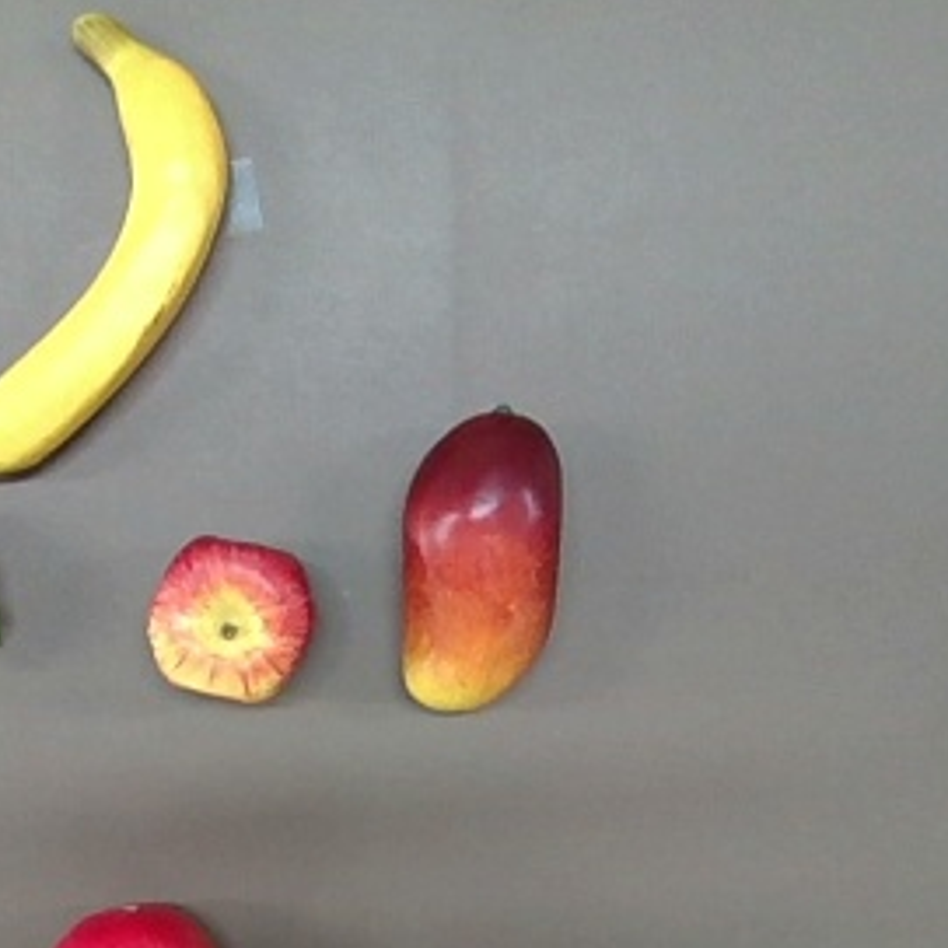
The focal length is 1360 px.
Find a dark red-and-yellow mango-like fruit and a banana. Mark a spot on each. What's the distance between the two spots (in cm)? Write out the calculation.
Dark red-and-yellow mango-like fruit: pixel (484, 522), depth ≈ 52.1 cm
Banana: pixel (124, 313), depth ≈ 52.8 cm
Difference in the image plane ≈ 16.2 cm
Depth difference = 52.8 - 52.1 = 0.7 cm
Total distance = sqrt(difference in the image plane^2 + depth difference^2) = sqrt(16.2^2 + 0.7^2) = 16.2 cm
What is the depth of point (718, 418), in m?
0.567
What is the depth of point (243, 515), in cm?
57.7
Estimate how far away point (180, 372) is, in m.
0.568
